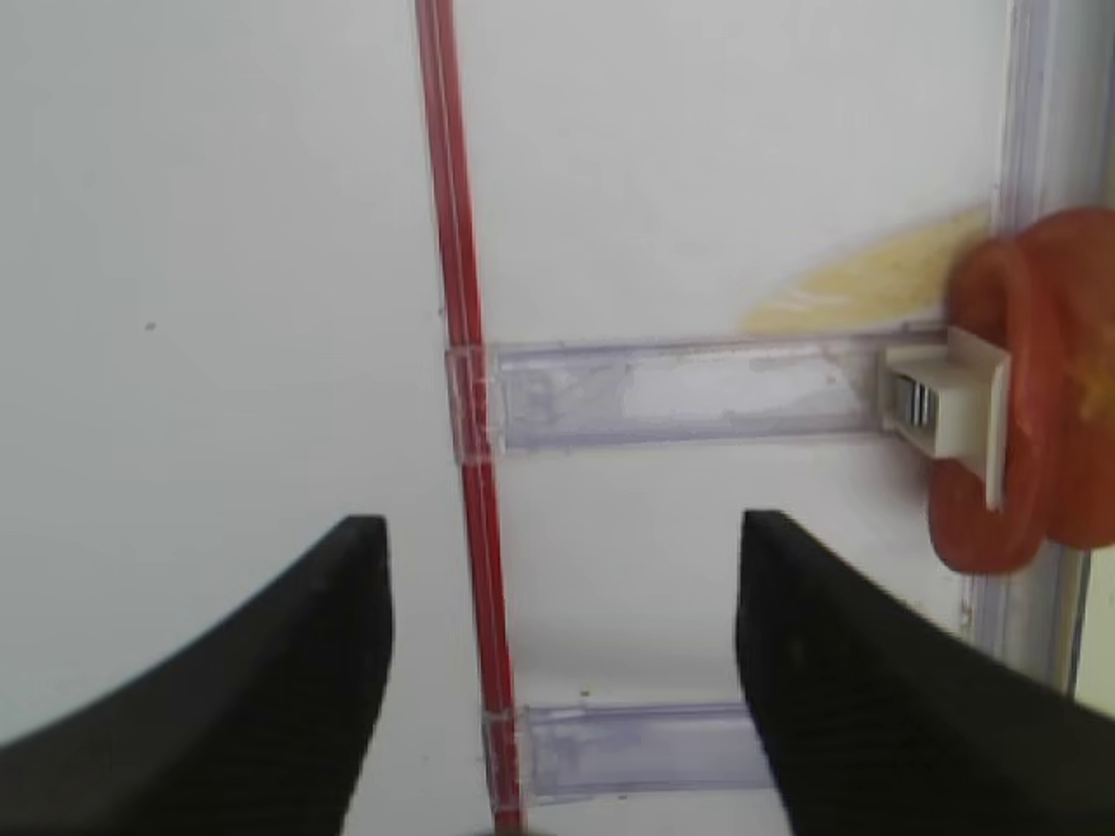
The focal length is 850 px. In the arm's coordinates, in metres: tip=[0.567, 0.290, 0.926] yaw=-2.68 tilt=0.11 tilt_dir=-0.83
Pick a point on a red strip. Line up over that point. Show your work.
Red strip: at (462, 335)
Where the gripper would land: (573, 340)
Error right in the picture ≈ -0.035 m
Error up in the picture ≈ 0.002 m
Picture right, in the arm's axes = (cos(yaw), sin(yaw)) = (cos(-2.68), sin(-2.68)) = (-0.895, -0.445)
Picture up, in the arm's axes = (-sin(yaw), cos(yaw)) = (0.445, -0.895)
Move = error right · picture right + error up · picture up = -0.035 · (-0.895, -0.445) + 0.002 · (0.445, -0.895) = (0.032, 0.014) m
New position = tip + move = (0.567, 0.290) + (0.032, 0.014) = (0.599, 0.304) m
Distance to move = √(0.032² + 0.014²) = 0.035 m
Lined up before the move (within 0.02 m)? 0.035 ≥ 0.02, so no
